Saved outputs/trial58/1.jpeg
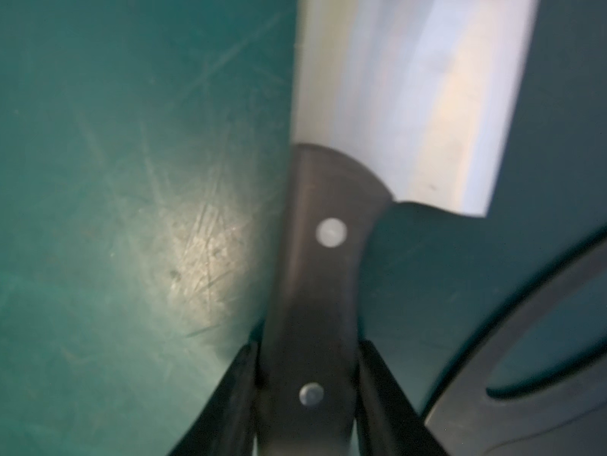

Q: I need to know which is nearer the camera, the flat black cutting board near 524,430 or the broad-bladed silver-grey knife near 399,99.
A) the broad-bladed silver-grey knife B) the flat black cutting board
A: A
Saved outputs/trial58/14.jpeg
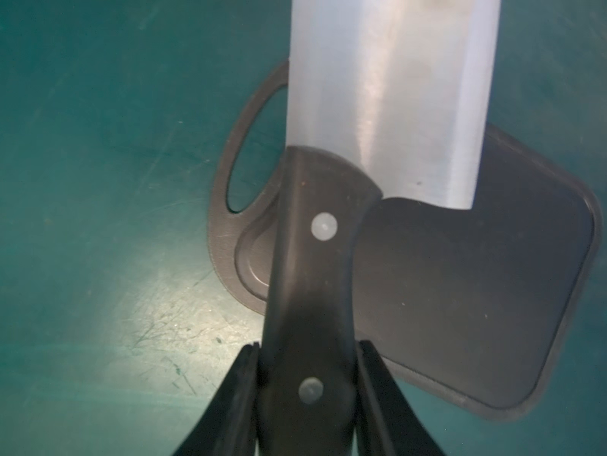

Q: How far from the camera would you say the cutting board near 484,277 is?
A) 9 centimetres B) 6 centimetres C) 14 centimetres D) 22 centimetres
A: D
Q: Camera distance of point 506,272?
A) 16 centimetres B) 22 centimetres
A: B
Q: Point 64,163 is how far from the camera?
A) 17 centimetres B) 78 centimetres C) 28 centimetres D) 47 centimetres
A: A
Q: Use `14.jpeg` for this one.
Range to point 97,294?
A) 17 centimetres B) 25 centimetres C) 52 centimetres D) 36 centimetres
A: A
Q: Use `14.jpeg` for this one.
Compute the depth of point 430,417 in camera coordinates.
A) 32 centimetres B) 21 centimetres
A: B
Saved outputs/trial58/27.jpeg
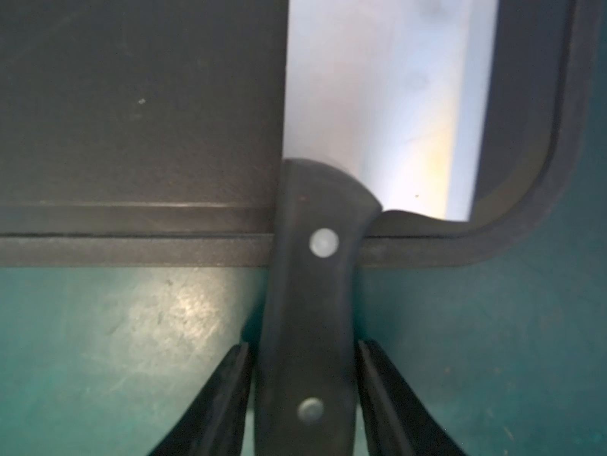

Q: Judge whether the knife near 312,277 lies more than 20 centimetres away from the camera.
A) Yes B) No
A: B
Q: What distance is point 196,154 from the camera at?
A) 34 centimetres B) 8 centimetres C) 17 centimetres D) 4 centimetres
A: B
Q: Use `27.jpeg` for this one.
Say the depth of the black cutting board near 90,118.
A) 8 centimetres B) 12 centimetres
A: A
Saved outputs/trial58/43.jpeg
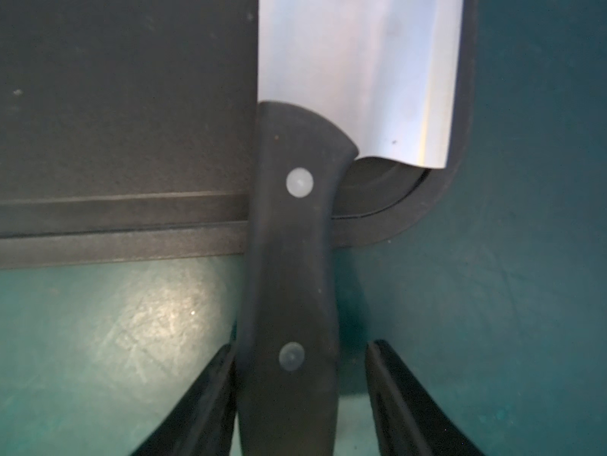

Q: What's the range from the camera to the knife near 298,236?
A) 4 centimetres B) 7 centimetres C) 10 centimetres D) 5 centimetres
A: B
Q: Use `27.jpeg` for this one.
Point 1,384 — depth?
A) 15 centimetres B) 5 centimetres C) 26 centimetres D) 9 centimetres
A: D
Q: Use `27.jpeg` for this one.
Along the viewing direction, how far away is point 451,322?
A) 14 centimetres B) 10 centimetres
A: B
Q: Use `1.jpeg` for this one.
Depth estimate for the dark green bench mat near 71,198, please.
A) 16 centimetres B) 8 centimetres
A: B
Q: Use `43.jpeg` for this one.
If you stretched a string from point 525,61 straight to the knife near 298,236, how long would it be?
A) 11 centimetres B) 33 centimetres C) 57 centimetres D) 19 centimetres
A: A
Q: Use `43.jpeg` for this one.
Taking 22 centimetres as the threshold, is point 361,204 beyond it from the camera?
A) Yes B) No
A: B
